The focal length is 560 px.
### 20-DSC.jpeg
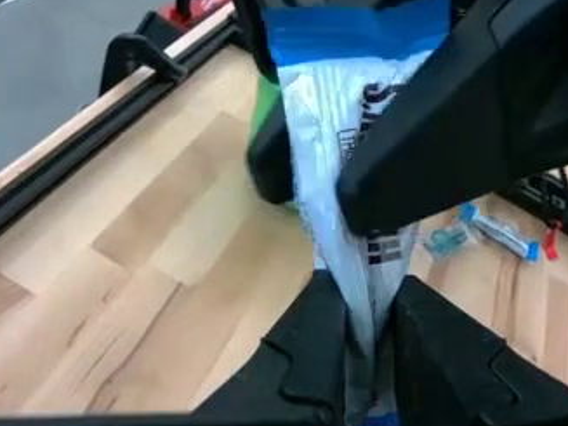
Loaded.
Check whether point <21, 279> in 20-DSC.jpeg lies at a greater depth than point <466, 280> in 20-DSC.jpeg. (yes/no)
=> no
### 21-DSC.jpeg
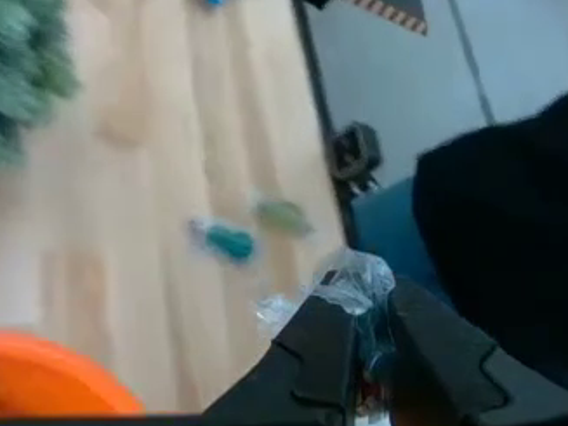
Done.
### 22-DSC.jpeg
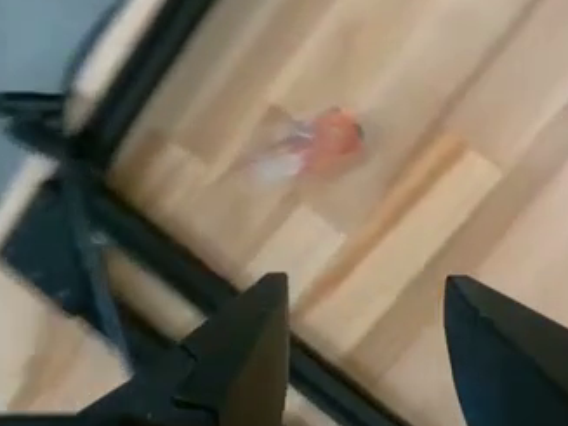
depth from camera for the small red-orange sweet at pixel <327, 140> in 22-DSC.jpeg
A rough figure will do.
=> 311 mm
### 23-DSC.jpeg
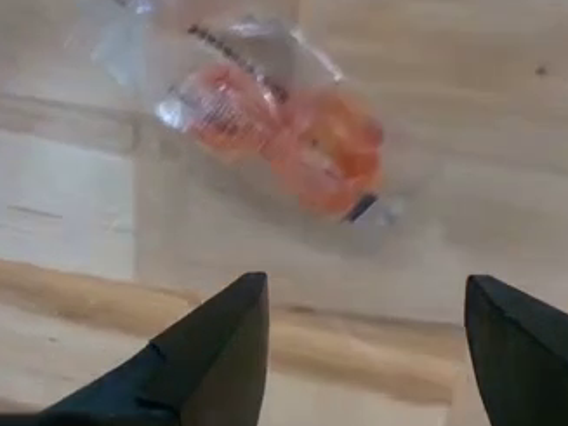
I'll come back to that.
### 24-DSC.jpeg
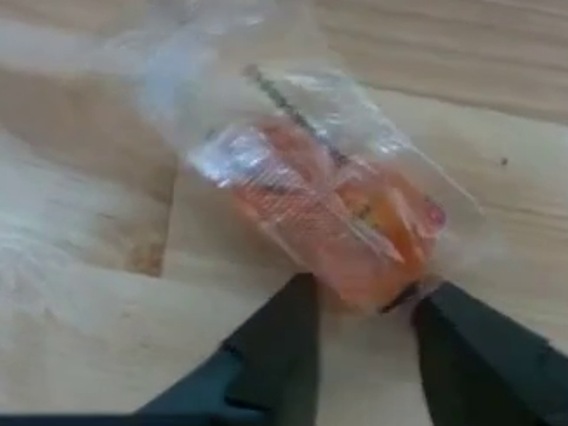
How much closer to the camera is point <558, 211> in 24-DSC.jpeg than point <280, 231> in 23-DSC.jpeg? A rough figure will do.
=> 30 mm
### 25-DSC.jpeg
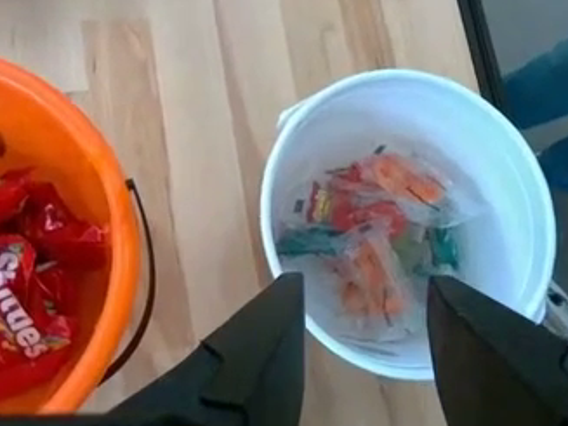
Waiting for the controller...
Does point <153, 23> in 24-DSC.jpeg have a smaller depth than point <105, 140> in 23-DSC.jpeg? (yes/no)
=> yes
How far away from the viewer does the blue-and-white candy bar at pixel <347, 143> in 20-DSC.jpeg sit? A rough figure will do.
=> 92 mm
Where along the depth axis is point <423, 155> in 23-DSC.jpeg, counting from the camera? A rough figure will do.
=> 119 mm
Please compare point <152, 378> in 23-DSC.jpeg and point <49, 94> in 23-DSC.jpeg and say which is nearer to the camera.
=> point <152, 378> in 23-DSC.jpeg
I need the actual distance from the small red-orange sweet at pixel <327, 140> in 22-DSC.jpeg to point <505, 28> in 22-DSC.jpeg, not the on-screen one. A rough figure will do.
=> 111 mm
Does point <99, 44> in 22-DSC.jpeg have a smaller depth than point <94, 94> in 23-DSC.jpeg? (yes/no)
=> no
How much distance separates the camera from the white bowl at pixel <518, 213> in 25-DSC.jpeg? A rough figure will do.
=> 288 mm
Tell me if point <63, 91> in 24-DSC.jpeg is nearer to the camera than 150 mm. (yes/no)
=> yes
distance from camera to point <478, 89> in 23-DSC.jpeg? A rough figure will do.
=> 112 mm
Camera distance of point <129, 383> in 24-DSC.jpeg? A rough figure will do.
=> 115 mm
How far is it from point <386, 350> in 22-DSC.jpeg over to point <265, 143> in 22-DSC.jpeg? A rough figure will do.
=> 142 mm
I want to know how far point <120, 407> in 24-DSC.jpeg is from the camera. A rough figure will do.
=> 116 mm
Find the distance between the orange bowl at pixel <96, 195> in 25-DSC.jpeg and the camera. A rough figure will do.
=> 233 mm
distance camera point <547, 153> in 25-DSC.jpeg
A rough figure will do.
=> 1155 mm
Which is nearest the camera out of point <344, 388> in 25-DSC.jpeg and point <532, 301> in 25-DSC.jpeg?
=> point <532, 301> in 25-DSC.jpeg
